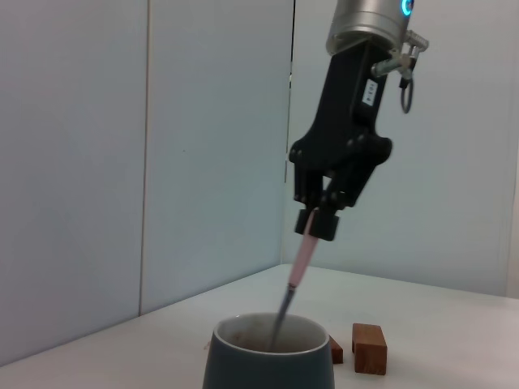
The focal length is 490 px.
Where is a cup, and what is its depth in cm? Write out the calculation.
Location: (240, 364)
Edge pixels: (209, 350), (330, 350)
Apparent span = 330 - 209 = 121 px
True span ~ 7.7 cm
Depth = focal length * true span / apparent span = 490 * 7.7 / 121 = 31.2 cm
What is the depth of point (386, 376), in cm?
48.4
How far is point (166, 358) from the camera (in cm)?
50.7
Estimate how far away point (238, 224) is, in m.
0.836
